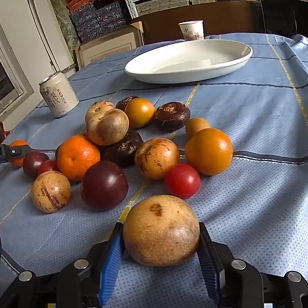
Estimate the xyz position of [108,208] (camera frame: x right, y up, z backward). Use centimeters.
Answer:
(-3.8, -4.3, -15.0)

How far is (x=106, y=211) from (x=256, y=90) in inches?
9.97

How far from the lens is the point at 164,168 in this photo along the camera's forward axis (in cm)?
15.4

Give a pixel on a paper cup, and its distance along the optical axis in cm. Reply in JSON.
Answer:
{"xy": [191, 30], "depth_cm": 47.9}

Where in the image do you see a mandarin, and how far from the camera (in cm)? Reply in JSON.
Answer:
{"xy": [77, 157], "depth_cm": 18.1}

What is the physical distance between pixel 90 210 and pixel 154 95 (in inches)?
8.51

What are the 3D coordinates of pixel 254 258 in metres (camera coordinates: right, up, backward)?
(0.060, -0.061, -0.092)

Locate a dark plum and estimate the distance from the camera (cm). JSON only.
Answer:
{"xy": [104, 185], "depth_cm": 14.5}

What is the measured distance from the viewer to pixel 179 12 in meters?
1.104

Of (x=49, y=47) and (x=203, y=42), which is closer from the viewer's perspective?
(x=203, y=42)

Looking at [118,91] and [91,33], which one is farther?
[91,33]

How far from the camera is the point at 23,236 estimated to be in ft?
0.496

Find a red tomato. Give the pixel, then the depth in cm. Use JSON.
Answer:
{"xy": [181, 180], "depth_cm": 13.9}

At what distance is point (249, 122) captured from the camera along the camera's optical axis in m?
0.200

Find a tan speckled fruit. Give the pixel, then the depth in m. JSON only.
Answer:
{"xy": [161, 230], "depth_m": 0.092}

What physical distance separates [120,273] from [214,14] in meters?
1.447

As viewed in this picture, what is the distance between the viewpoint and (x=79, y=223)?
151mm

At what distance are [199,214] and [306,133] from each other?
0.474 ft

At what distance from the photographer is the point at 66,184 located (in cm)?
17.6

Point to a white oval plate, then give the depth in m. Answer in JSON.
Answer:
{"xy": [187, 61], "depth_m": 0.405}

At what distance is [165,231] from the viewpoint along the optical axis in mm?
92

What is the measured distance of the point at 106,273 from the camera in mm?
70

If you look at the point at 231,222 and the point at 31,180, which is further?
the point at 31,180
